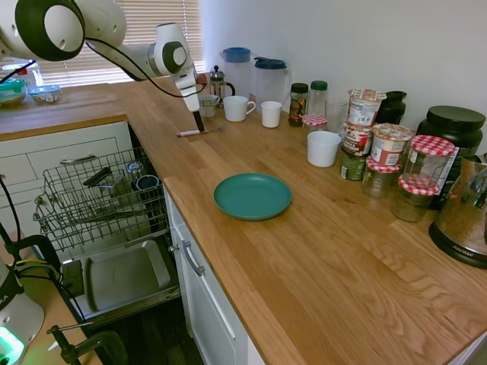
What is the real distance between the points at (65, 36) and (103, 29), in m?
0.156
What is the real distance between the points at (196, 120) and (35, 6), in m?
0.600
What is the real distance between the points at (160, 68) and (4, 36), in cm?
40.7
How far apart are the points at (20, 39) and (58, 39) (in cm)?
5.9
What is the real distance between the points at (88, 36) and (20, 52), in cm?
15.3
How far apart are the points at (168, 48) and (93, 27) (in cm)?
25.4
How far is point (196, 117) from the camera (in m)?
1.010
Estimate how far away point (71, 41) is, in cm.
48.4
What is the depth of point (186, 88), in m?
0.924
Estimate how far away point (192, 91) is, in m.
0.923
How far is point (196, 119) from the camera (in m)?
1.014
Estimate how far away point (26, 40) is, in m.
0.460
